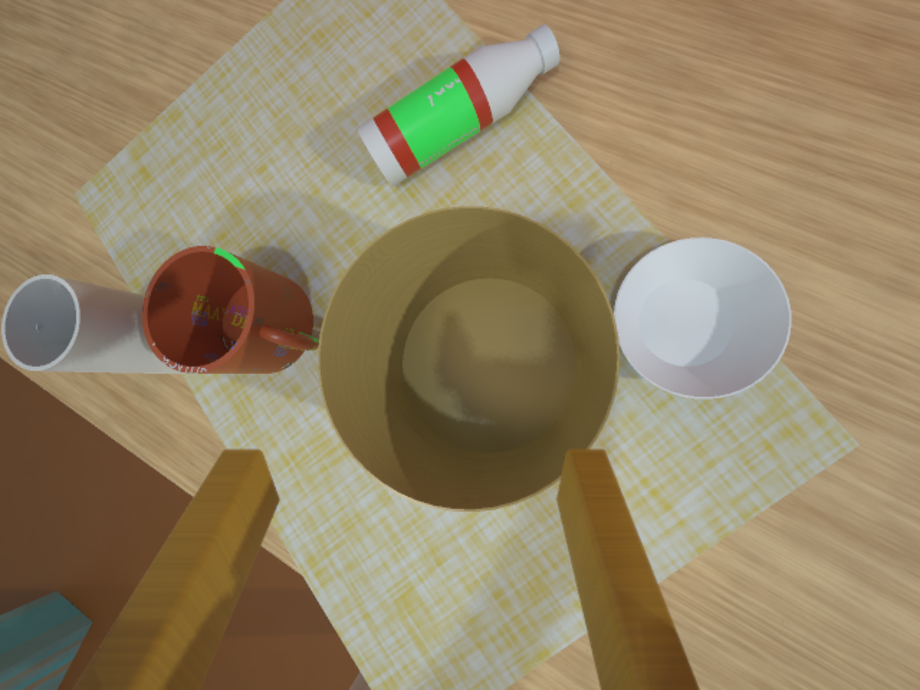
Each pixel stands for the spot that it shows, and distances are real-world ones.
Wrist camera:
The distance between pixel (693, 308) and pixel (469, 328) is 17 cm.
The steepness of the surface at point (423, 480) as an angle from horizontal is 86°.
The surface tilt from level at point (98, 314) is 90°.
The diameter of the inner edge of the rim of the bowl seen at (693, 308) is 11 cm.
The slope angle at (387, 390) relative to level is 86°.
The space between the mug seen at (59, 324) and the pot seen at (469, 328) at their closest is 18 cm.
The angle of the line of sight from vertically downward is 12°.
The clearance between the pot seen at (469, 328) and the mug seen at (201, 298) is 6 cm.
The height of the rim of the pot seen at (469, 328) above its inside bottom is 12 cm.
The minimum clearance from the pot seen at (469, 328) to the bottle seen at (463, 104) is 10 cm.
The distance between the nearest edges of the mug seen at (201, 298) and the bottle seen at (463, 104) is 12 cm.
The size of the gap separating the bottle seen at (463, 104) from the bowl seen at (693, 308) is 16 cm.
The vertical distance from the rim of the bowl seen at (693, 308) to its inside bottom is 3 cm.
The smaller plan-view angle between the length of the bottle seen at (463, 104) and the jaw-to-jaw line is 29°.
